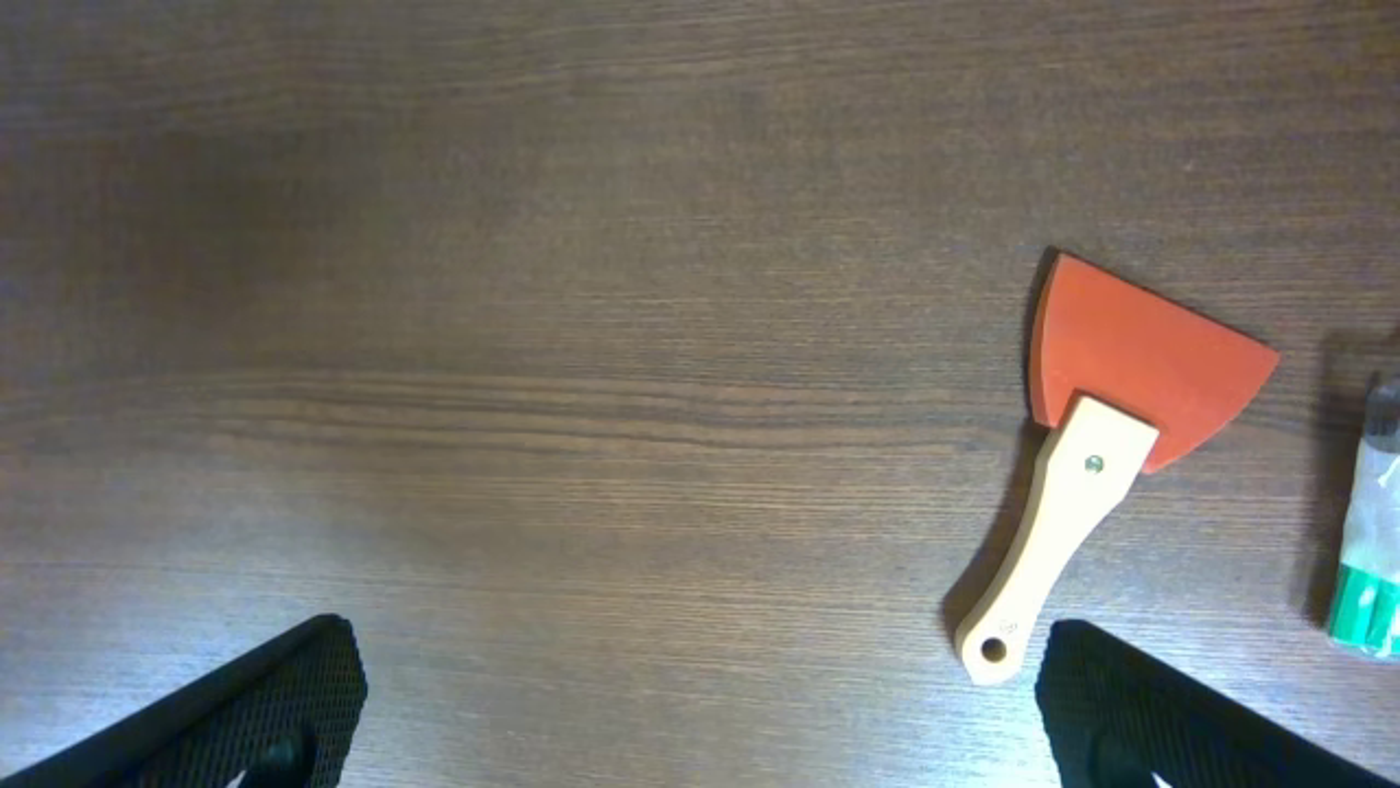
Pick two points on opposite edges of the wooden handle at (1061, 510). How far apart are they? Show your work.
Real size: about 12.6 cm
Edges: (968, 671), (1119, 412)
Apparent size = sqrt((1119 - 968)^2 + (671 - 412)^2) = 300 px
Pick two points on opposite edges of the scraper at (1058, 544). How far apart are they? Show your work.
Real size: about 17.8 cm
Edges: (995, 682), (1170, 303)
Apparent size = sqrt((1170 - 995)^2 + (682 - 303)^2) = 417 px
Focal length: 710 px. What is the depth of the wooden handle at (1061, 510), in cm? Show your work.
Depth = focal length * real size / apparent size = 710 * 12.6 / 300 = 29.8 cm
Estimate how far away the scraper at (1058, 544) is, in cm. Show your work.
Depth = focal length * real size / apparent size = 710 * 17.8 / 417 = 30.3 cm
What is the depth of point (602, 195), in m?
0.344
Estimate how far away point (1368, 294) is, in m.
0.296
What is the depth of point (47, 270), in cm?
38.9
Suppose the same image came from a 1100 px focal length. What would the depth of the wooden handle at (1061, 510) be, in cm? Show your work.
Depth = focal length * real size / apparent size = 1100 * 12.6 / 300 = 46.2 cm
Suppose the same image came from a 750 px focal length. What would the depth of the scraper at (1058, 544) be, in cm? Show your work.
Depth = focal length * real size / apparent size = 750 * 17.8 / 417 = 32.0 cm
